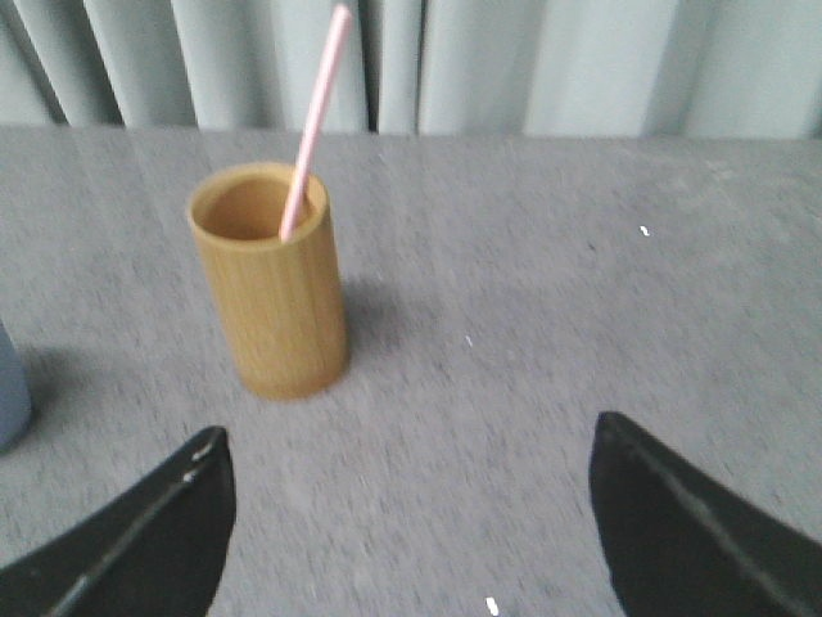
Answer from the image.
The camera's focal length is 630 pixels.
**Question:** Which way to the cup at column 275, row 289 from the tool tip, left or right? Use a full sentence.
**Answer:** From the hand's current position, the cup at column 275, row 289 is to the left.

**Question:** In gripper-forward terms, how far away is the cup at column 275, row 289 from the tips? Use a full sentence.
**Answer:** For the fingertips to be even with the cup at column 275, row 289, the arm must advance 22.4 cm.

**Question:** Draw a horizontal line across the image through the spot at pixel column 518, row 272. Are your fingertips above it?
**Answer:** No.

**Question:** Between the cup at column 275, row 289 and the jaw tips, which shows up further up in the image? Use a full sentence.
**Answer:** In the image, the cup at column 275, row 289 appears further up.

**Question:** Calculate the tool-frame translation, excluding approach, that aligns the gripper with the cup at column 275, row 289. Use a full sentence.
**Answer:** Aligning the claw with the cup at column 275, row 289 in the tool frame takes 7.6 cm to the left and 4.8 cm down.

